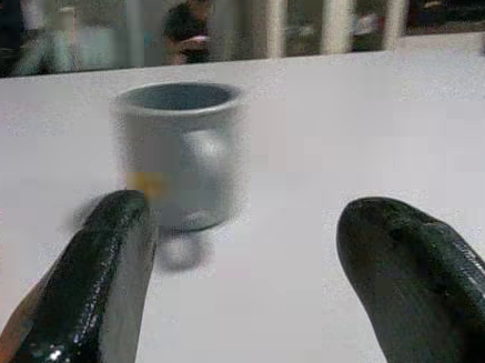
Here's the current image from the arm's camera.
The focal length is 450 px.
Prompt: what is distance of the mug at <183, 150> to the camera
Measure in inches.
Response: 10.5 inches.

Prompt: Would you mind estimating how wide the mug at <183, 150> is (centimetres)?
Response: 7.4 centimetres.

